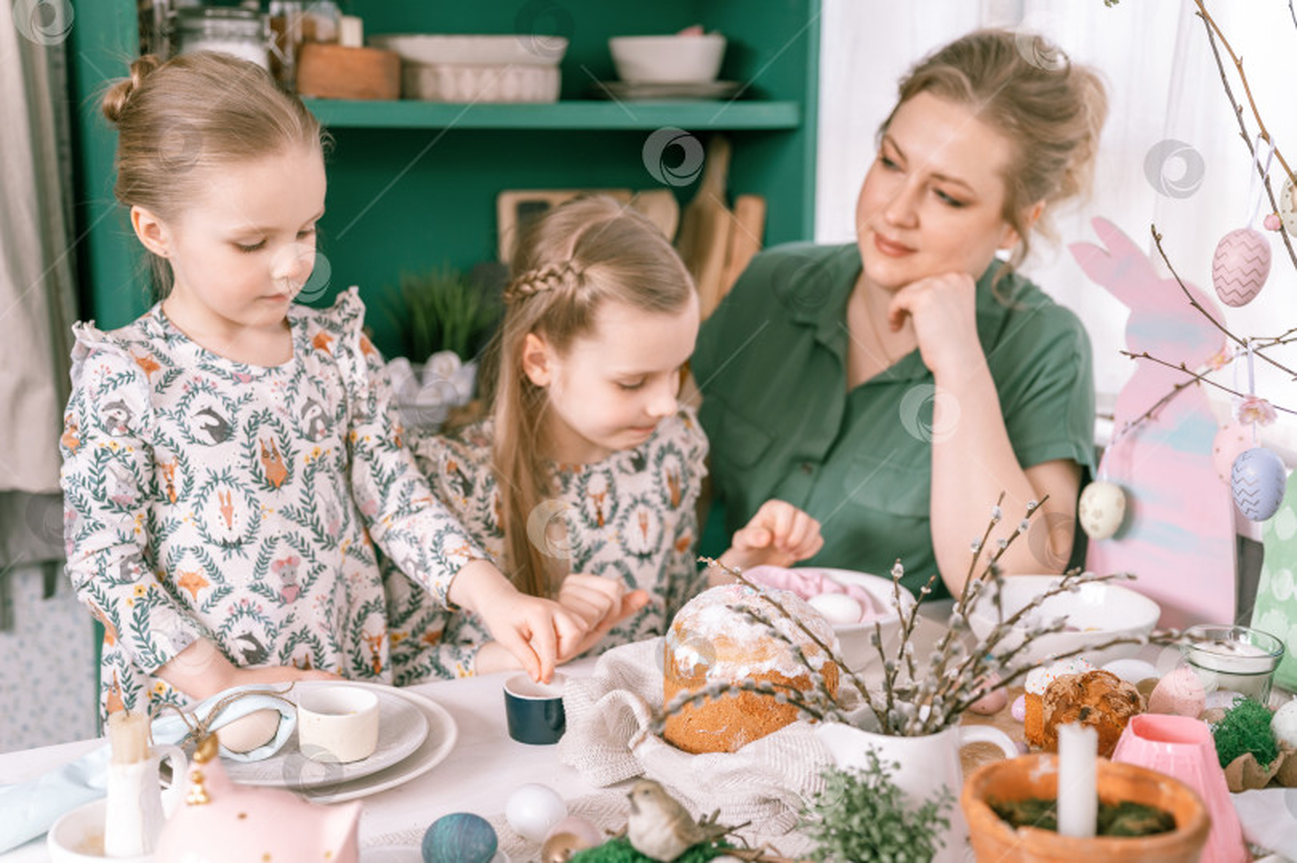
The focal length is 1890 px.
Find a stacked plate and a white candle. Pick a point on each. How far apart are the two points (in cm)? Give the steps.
Stacked plate: at (373, 774), depth ≈ 175.9 cm
White candle: at (1078, 780), depth ≈ 135.5 cm
Gap in the image plane ≈ 56.8 cm
Depth gap = 175.9 - 135.5 = 40.4 cm
Total distance = √(gap in the image plane² + depth gap²) = √(56.8² + 40.4²) = 69.7 cm
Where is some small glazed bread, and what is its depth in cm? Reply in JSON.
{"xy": [737, 660], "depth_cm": 173.0}
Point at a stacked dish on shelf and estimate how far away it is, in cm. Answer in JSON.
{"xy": [477, 66], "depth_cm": 294.6}
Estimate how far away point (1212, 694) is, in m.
1.859
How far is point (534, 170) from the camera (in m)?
3.423
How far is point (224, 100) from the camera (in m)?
2.005
